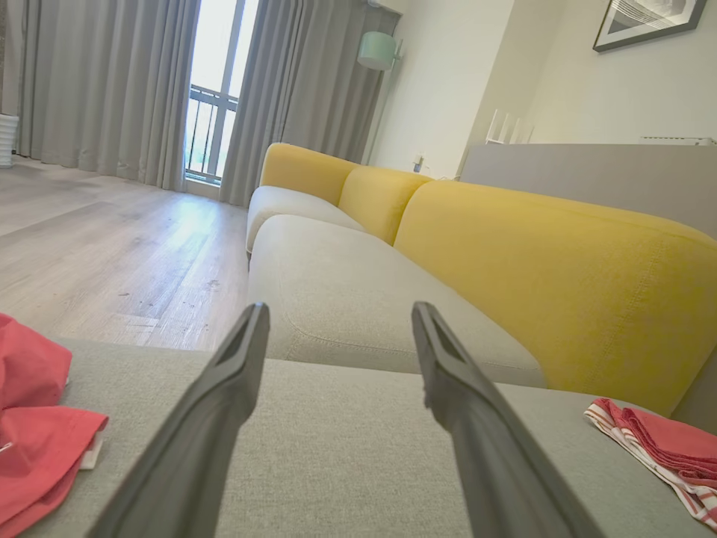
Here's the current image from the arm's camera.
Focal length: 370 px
**Question:** How much distance separates the camera from the pale wooden floor seen at (46, 238)?
1) 142.5 cm
2) 90.7 cm
**Answer:** 1

**Question:** Please report the distance between the lens and the yellow cushioned backrest seen at (554, 284).
1) 83.1 cm
2) 34.0 cm
3) 53.2 cm
4) 129.9 cm
**Answer:** 1

**Question:** Identify the one closer to the camera: point (6, 178) or point (618, 482).
1) point (6, 178)
2) point (618, 482)
**Answer:** 2

**Question:** Can you tell how far point (685, 388) is from the camera?
1) 130.1 cm
2) 77.1 cm
**Answer:** 2

